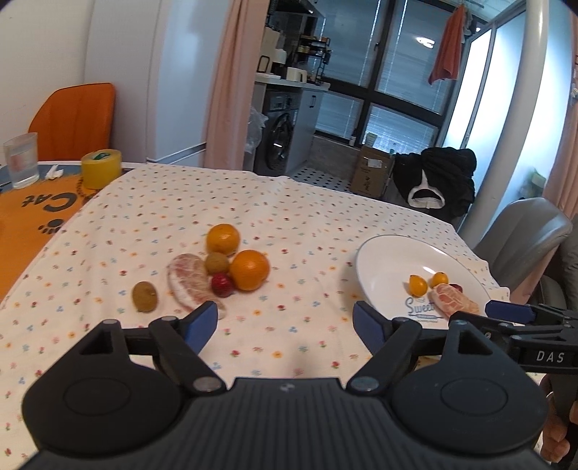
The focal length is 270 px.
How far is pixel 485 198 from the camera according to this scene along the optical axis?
3.432 feet

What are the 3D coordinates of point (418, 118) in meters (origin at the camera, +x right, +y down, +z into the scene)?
(1.328, -1.234, 2.264)

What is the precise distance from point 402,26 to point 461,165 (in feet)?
6.494

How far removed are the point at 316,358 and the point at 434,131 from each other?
9.248 ft

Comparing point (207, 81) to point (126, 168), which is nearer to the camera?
point (126, 168)

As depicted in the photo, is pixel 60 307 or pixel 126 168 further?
pixel 126 168

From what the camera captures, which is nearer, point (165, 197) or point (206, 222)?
point (206, 222)

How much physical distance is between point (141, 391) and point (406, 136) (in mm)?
2945

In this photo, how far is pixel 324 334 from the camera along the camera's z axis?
24.4cm

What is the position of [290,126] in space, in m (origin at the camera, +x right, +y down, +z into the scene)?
(0.031, -0.885, 1.937)

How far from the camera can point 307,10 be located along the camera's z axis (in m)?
1.607

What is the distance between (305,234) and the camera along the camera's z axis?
1.206ft

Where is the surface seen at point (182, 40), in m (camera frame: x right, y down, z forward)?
(-0.364, -0.708, 0.697)

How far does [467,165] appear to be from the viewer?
1061 millimetres

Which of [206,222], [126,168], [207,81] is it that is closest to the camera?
[206,222]

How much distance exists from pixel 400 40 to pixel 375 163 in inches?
53.98

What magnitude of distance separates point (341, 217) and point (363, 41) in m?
2.698

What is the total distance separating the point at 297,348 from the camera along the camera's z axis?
22.7 cm

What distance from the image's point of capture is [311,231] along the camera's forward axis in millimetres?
376

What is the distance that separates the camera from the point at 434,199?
3.583ft

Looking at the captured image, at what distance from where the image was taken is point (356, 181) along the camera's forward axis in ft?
8.149

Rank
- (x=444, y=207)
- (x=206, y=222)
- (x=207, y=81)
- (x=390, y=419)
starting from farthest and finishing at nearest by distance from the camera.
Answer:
(x=444, y=207), (x=207, y=81), (x=206, y=222), (x=390, y=419)

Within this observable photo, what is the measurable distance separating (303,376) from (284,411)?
6.76 inches
